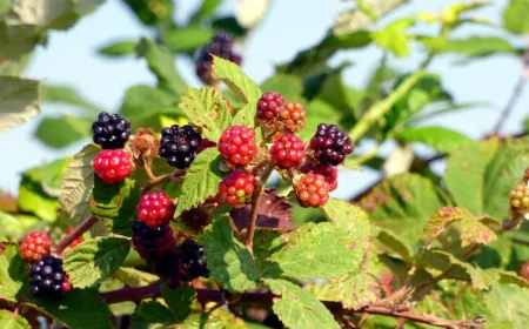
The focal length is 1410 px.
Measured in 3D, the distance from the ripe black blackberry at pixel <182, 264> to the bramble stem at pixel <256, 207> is 68 mm.
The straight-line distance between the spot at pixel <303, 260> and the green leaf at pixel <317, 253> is 7 mm.
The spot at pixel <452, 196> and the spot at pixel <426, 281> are 135 mm apart.
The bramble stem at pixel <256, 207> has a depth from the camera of 612 mm.
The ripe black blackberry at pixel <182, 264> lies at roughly 662 mm from the camera.
